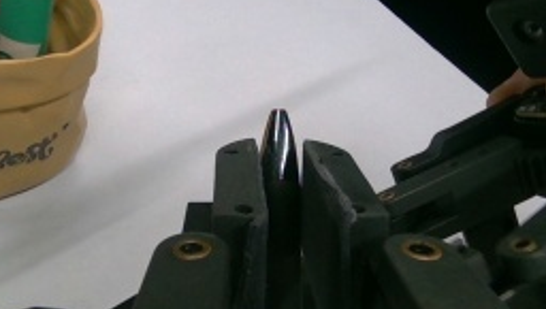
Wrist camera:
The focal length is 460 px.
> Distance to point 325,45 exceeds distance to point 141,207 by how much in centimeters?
about 17cm
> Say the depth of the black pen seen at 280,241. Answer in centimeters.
about 9cm
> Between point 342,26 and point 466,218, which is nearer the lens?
point 466,218
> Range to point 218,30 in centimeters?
about 34cm
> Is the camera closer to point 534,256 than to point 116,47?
yes
